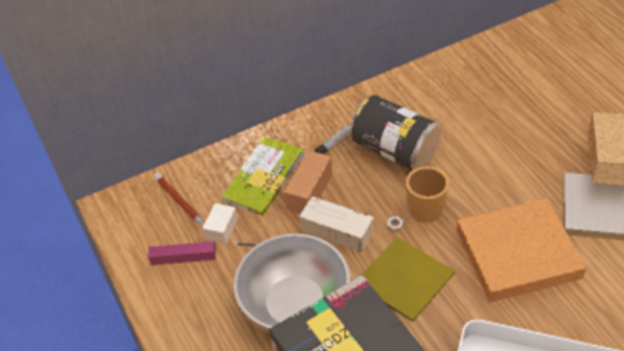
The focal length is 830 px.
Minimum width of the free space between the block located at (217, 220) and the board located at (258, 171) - 0.019 meters
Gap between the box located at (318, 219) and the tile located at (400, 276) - 0.023 meters
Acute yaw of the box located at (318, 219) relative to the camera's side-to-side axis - 26 deg
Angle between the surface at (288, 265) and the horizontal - 36 deg
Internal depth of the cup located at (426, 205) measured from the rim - 0.052 meters
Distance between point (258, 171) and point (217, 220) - 0.112 meters
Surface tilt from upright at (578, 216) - 90 deg
